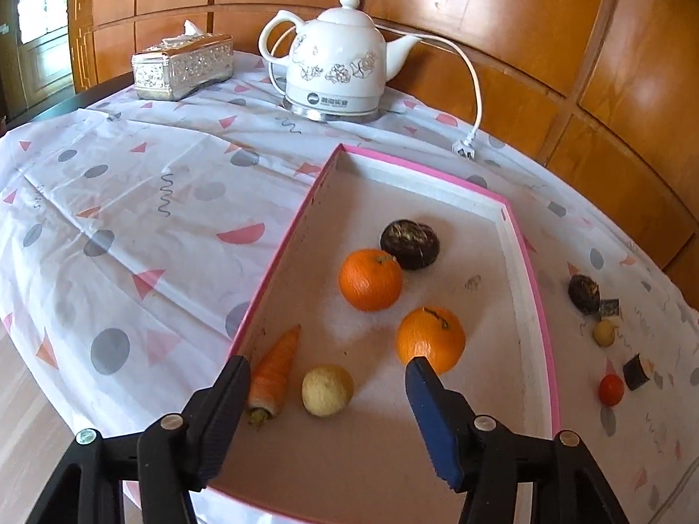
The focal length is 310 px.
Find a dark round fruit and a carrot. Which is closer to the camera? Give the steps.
Dark round fruit: pixel (410, 244), depth ≈ 21.8 cm
Carrot: pixel (274, 371), depth ≈ 14.8 cm
Compare the depths: 14.8 < 21.8
Answer: carrot
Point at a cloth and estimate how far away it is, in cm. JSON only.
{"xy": [128, 231], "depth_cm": 21.8}
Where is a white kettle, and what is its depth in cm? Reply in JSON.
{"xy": [334, 65], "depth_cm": 34.0}
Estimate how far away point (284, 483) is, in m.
0.128
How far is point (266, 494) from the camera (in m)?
0.123
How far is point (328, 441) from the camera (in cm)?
14.5
